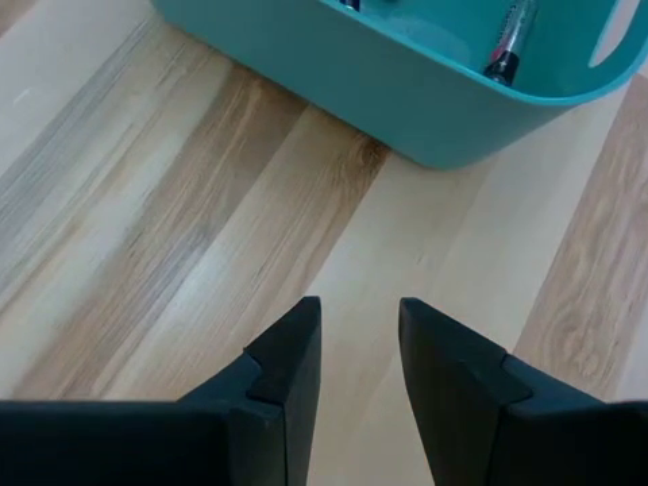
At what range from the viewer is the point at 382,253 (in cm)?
18.6

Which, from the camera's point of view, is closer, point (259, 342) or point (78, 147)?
point (259, 342)

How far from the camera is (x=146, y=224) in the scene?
0.18 meters

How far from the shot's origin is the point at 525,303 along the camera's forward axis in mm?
188

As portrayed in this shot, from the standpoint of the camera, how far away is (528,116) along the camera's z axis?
0.419 feet

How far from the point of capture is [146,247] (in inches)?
6.90

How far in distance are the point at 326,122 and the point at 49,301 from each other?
5.33 inches

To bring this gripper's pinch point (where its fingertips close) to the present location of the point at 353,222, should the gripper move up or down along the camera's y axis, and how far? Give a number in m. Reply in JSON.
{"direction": "up", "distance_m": 0.029}

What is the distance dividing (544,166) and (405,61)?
4.48 inches

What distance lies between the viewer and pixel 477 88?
12.2 cm

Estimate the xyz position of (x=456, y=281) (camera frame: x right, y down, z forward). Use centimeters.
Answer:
(5.7, 1.6, 18.7)

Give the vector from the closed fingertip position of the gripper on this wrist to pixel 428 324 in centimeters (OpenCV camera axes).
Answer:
(1.2, -0.4, -2.2)

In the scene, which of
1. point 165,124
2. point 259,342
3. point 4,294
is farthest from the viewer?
point 165,124

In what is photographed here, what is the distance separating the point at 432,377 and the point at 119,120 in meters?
0.17

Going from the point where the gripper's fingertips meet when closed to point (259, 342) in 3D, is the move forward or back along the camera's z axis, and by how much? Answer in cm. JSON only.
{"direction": "back", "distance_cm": 2.9}

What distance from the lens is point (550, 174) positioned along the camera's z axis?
0.674 feet

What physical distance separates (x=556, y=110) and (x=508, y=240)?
83mm

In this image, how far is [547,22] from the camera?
205mm

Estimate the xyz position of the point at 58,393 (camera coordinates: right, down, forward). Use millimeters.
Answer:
(-98, 56, 158)

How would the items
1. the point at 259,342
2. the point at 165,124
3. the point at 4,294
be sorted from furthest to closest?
the point at 165,124 > the point at 4,294 > the point at 259,342

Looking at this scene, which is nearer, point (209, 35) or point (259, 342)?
point (259, 342)

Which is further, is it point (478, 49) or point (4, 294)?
point (478, 49)

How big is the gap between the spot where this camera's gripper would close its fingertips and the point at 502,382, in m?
0.05

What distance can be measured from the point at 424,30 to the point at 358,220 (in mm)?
102

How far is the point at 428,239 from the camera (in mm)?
190

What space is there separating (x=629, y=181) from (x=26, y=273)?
26.9 centimetres

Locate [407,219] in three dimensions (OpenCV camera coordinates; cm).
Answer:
(3.6, -1.0, 19.1)
